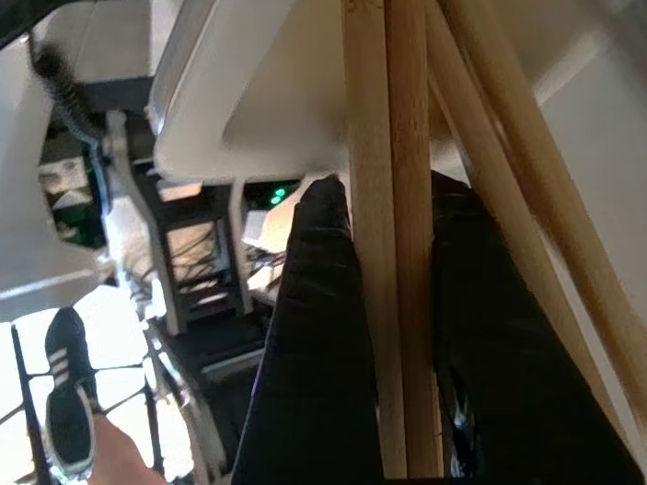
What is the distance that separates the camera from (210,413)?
50.9 centimetres

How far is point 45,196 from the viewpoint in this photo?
2.198ft

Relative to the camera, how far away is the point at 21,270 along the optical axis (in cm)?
76.7

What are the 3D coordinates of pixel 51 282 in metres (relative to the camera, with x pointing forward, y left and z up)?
(0.825, 0.376, -0.055)

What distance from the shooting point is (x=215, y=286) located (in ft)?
2.703

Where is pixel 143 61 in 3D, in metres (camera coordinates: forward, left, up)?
(0.534, 0.164, 0.164)

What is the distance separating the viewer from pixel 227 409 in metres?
0.516

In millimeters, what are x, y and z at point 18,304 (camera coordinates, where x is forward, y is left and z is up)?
(838, 428, -86)

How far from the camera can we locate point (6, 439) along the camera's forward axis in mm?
1511

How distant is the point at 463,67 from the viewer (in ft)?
0.364

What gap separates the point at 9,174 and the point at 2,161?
0.95 inches

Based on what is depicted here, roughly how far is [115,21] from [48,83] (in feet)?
0.266

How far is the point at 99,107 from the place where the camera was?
0.571 meters

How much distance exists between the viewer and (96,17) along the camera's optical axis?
0.474m
